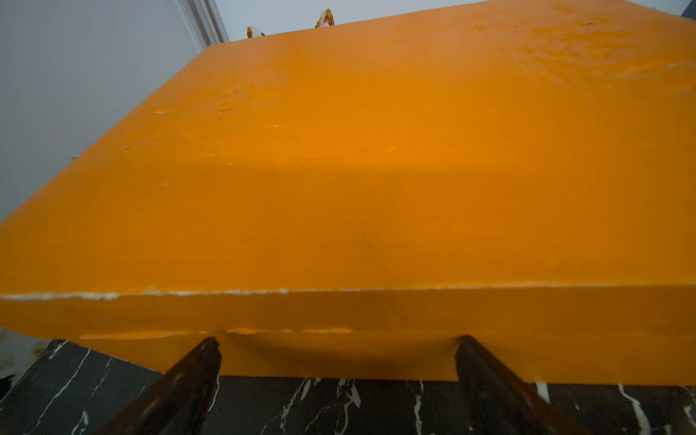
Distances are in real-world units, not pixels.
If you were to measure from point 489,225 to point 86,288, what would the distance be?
121 mm

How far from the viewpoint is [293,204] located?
86mm

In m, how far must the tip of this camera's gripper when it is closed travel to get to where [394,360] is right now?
0.03

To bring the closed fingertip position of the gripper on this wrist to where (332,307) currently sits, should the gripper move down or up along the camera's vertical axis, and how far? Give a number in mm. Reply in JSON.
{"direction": "up", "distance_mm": 24}

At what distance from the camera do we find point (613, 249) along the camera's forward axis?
6.2 cm

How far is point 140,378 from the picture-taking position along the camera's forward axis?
0.17 metres

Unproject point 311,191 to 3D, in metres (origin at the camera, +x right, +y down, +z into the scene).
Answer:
(-0.011, -0.007, 0.090)

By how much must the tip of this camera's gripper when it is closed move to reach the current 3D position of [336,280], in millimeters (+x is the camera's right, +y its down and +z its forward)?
(-1, -34, -31)

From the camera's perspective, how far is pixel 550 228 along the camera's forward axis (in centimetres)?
6.8

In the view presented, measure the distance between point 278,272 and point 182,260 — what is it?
32 millimetres

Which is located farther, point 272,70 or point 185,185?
point 272,70

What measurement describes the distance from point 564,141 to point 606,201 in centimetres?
2.9

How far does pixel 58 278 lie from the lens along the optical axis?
0.08 metres

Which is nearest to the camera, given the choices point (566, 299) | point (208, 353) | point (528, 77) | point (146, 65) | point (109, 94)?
point (566, 299)

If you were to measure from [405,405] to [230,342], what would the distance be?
0.10 meters

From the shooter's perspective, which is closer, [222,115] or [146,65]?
[222,115]

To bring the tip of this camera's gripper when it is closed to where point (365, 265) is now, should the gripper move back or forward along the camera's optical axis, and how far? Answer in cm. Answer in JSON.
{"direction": "back", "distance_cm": 2.9}

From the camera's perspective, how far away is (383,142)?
0.340 feet

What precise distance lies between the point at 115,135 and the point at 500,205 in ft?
0.64

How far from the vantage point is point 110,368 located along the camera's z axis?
17.1 centimetres

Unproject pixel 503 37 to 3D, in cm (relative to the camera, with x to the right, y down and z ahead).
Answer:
(10.6, -10.6, 15.7)

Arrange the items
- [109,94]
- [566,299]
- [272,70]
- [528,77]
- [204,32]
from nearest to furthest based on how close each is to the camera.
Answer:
[566,299] < [528,77] < [272,70] < [109,94] < [204,32]

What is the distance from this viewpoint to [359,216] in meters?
0.08

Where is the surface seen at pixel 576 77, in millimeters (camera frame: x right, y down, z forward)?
(114, -61, 117)

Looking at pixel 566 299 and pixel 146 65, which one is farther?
pixel 146 65

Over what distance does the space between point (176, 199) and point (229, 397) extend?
125 mm

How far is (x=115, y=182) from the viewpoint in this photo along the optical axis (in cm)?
10.9
